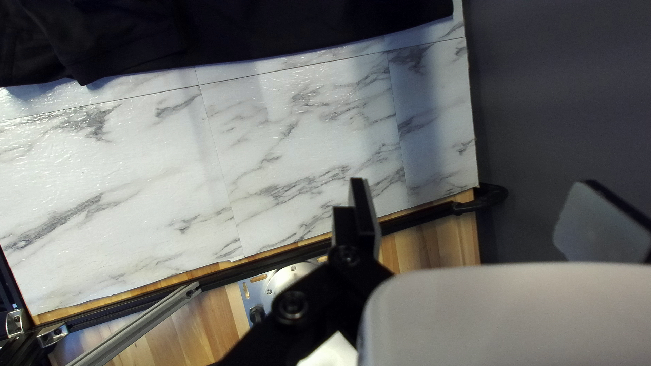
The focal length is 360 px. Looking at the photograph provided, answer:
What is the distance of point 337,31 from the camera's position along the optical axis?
1.821ft

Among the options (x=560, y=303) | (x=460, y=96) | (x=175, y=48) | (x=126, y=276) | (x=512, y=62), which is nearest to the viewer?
(x=560, y=303)

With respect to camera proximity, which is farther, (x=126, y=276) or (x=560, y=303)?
(x=126, y=276)

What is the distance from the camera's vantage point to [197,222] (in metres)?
0.552

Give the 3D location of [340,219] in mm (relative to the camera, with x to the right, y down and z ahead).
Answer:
(9, 13, 131)

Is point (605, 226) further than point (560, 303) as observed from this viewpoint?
Yes

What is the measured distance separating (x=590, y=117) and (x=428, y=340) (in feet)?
1.941

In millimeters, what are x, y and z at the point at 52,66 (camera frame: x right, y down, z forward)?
(-330, -149, 448)

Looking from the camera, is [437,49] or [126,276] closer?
[126,276]

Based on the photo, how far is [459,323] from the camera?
2.67 inches

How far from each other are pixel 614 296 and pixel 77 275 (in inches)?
24.04

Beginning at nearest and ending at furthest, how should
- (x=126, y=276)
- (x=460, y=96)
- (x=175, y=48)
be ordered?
(x=175, y=48) < (x=126, y=276) < (x=460, y=96)

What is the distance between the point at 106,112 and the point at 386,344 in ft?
1.761

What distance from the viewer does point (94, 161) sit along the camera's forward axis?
19.59 inches

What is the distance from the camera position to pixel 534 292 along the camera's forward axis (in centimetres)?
7.3

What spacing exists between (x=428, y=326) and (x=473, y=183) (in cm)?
67.7

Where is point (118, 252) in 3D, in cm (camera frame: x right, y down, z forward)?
(-29.0, 10.0, 52.7)

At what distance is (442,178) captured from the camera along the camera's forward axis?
663 mm

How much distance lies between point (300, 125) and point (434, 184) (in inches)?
10.86

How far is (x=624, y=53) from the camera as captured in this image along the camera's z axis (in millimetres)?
453

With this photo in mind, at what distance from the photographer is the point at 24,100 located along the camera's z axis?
46.2 cm

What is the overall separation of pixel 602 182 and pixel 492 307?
58.9 cm

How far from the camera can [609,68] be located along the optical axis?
0.473 m
